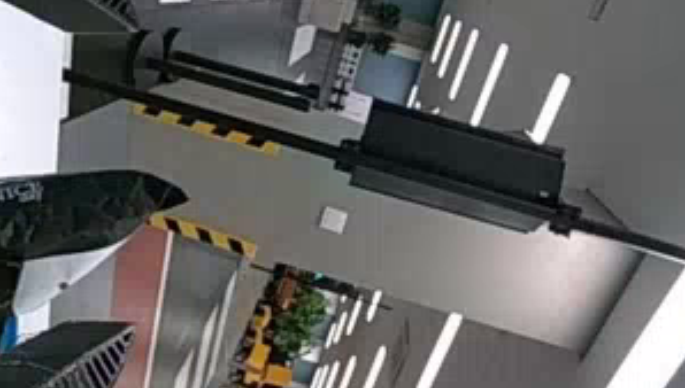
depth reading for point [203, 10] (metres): 2.91
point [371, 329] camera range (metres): 6.59
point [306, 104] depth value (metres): 2.42
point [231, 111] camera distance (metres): 2.54
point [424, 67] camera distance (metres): 10.04
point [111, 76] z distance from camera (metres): 2.15
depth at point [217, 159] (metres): 2.48
